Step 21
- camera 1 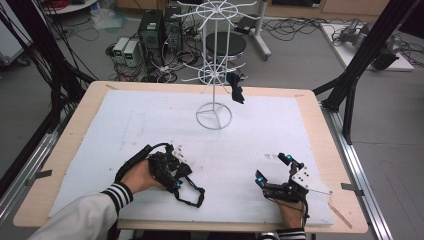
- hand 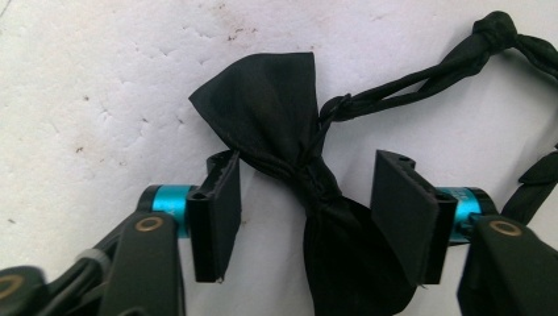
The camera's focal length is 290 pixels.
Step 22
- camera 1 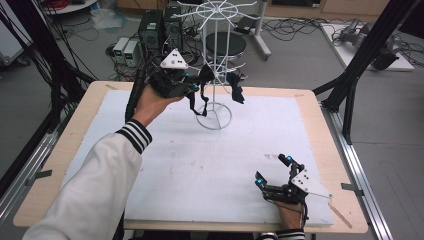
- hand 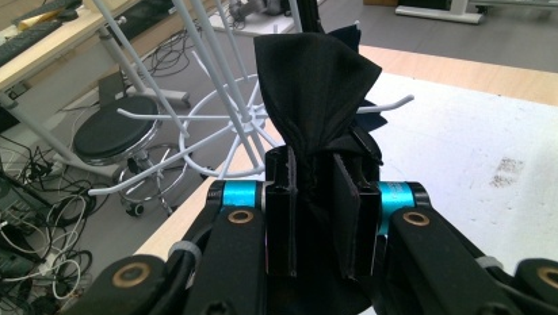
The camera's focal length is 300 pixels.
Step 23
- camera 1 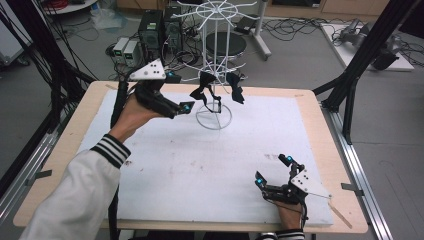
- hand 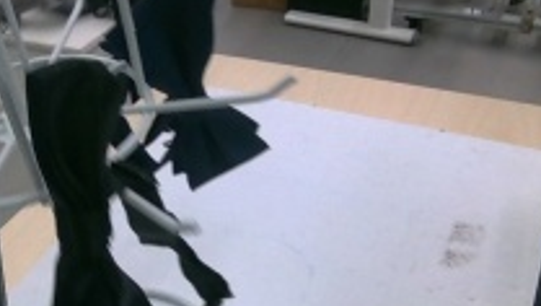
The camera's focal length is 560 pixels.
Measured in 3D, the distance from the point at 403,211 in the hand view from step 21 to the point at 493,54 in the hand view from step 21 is eight centimetres.
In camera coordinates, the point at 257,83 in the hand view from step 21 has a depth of ten centimetres.
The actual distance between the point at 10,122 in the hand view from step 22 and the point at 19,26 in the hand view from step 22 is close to one hundred twenty-three centimetres.
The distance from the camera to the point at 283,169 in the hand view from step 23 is fifty-one centimetres.
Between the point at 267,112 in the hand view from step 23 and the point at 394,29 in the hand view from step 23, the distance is one hundred sixty-four centimetres.
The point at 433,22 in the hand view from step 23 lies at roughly two hundred twenty-four centimetres from the camera.
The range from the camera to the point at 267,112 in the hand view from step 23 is fifty-eight centimetres.
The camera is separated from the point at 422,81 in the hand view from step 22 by forty-nine centimetres.
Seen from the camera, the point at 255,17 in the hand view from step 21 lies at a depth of twelve centimetres.
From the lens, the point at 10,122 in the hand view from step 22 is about two hundred ten centimetres away.
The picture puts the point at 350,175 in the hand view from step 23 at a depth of fifty centimetres.
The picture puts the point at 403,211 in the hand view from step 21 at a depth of seven centimetres.
